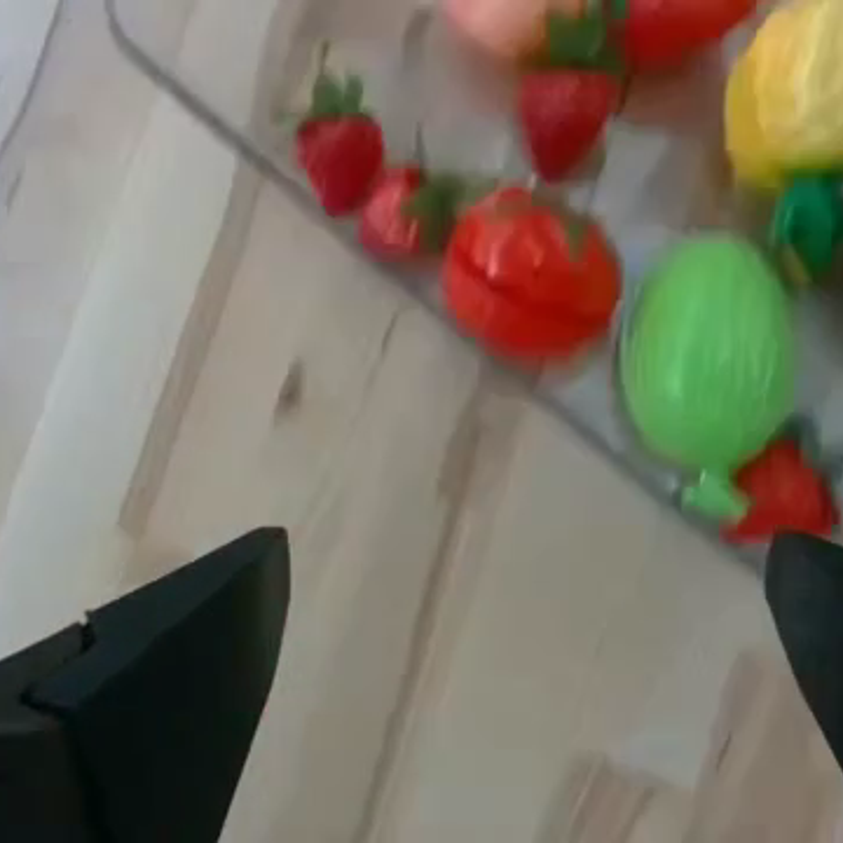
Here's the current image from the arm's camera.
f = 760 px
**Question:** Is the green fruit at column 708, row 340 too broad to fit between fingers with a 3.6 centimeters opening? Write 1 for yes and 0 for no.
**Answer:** 1

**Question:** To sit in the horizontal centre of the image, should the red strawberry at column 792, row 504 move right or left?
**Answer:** left

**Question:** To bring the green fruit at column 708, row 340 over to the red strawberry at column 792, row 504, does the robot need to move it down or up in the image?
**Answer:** down

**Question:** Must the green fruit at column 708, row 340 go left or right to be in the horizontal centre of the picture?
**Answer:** left

